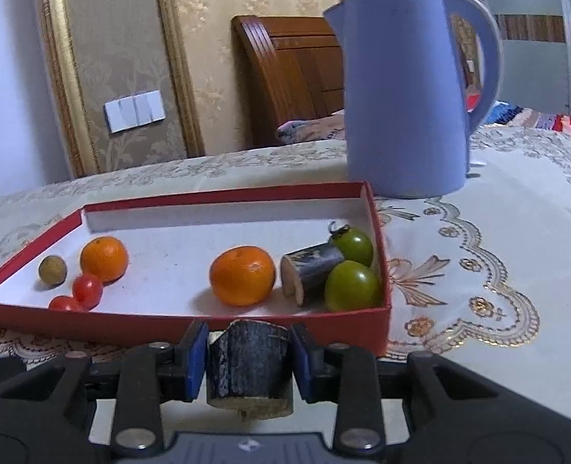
Q: Does the spot at (318, 397) appear deeper in the image than the spot at (337, 203)? Reply YES or NO.
A: NO.
Q: Camera distance of the tall blue kettle seen at (410, 91)?
A: Roughly 360 millimeters.
Q: How far is it from the spot at (530, 274) over to the spot at (337, 203)?
A: Roughly 183 millimeters.
Q: How distant is the tall blue kettle seen at (410, 91) from the spot at (332, 270)?
A: Roughly 233 millimeters.
